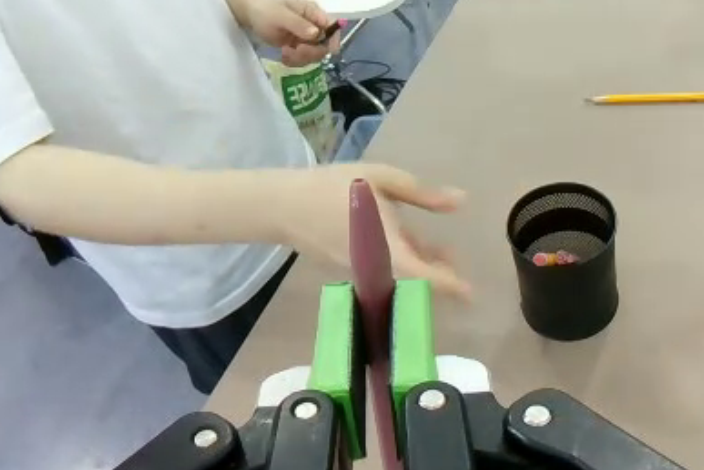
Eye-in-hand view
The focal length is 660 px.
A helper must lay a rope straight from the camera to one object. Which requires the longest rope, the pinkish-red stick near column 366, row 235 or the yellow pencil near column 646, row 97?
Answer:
the yellow pencil
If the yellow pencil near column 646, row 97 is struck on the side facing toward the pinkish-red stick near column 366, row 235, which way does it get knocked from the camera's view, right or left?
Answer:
right
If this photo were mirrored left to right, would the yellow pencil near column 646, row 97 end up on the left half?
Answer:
yes
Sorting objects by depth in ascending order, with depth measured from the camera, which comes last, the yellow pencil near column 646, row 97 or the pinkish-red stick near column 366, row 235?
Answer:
the yellow pencil
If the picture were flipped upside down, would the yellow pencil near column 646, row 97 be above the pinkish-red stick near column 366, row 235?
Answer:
no
